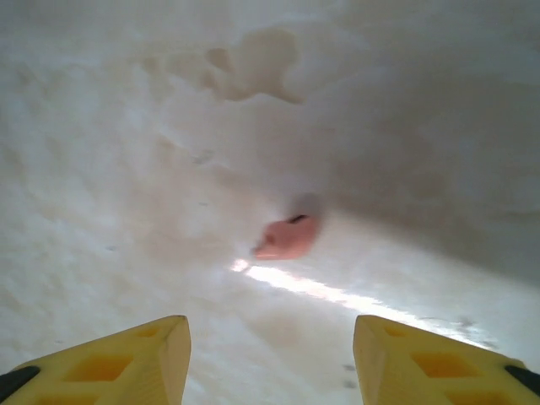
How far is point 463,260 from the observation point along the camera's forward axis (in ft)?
0.373

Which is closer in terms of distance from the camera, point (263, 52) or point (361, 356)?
point (361, 356)

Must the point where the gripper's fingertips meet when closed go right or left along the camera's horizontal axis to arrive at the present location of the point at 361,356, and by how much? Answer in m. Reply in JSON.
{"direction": "right", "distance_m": 0.023}

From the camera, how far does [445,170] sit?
110 mm

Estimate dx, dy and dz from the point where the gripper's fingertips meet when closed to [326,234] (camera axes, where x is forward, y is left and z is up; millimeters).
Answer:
(39, -22, 24)

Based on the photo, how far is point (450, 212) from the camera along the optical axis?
112mm

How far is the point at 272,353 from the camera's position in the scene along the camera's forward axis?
15.6 centimetres

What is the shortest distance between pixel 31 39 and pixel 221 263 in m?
0.161

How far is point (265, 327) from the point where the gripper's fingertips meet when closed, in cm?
6.5

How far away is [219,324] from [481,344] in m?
0.112

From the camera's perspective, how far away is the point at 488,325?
114mm

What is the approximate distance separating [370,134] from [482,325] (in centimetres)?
7.8

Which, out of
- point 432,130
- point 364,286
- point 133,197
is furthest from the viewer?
point 133,197

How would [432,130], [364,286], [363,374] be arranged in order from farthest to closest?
[364,286], [432,130], [363,374]

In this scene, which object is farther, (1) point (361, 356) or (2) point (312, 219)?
(2) point (312, 219)

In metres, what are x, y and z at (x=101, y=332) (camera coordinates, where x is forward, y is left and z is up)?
(0.208, 0.107, -0.080)

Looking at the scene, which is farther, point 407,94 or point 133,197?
point 133,197

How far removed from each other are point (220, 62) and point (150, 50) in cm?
3.8

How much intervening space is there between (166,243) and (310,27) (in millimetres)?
119

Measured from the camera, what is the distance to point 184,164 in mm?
154

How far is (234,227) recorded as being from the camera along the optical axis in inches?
5.91

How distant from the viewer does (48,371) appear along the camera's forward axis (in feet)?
0.205

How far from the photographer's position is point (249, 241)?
0.148 m

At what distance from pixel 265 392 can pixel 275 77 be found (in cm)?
14.6

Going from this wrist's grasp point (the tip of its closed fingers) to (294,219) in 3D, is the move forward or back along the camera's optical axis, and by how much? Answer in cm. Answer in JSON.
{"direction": "forward", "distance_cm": 4.2}

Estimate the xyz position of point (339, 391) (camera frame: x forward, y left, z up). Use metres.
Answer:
(0.145, -0.031, -0.081)

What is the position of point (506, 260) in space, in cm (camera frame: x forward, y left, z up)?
(10.8, -7.8, -1.8)
